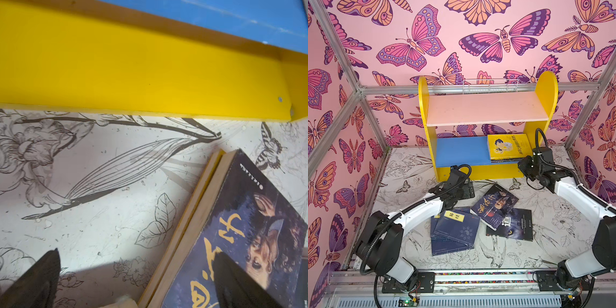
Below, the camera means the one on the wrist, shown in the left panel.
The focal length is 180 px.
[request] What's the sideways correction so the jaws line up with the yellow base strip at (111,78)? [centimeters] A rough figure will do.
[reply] I'd say 3 cm to the left.
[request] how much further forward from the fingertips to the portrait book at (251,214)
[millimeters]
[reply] Approx. 101 mm.
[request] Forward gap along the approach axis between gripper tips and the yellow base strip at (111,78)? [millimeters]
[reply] Approx. 181 mm.
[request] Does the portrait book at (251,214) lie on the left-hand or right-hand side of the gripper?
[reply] Going by the photo, right.
